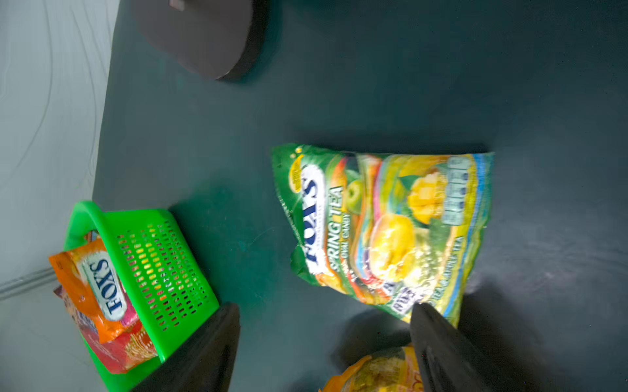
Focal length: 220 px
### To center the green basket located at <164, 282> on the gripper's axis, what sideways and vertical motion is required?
21.2 cm to the left, 14.8 cm down

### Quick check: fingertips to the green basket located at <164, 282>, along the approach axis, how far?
15.4 cm

